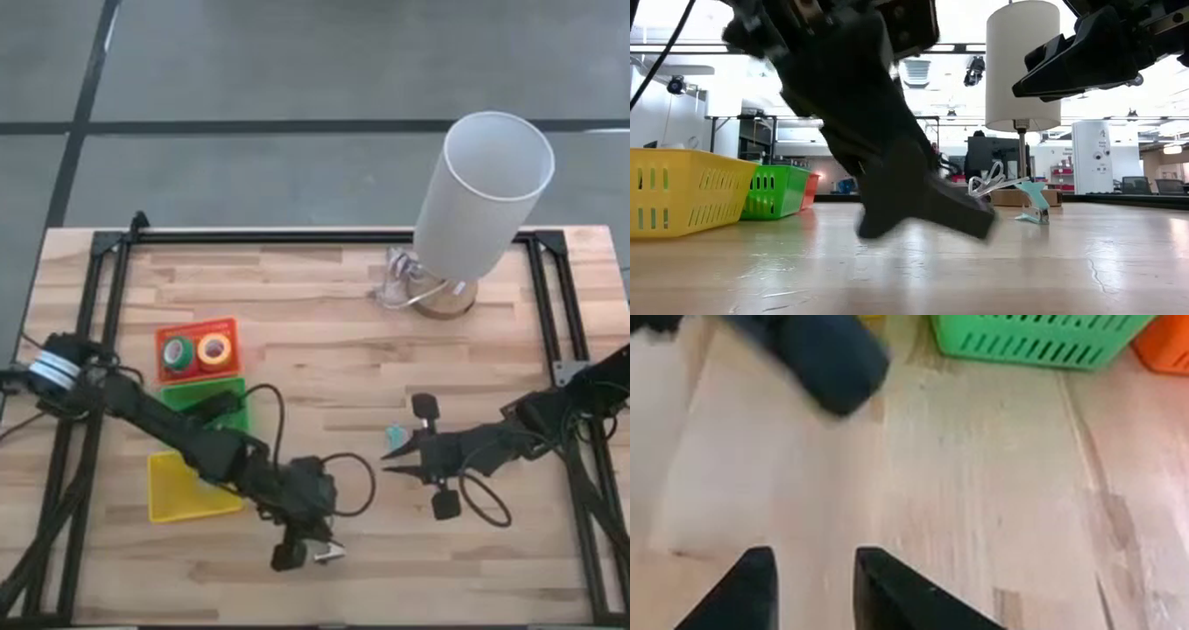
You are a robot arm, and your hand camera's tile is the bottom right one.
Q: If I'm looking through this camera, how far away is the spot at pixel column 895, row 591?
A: approx. 9 centimeters
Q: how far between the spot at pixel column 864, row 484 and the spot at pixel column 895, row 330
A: approx. 11 centimeters
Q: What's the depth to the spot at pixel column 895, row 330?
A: approx. 37 centimeters
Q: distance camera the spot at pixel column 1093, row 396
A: approx. 37 centimeters
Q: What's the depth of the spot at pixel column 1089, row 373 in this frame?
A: approx. 39 centimeters
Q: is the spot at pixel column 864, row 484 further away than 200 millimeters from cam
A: yes
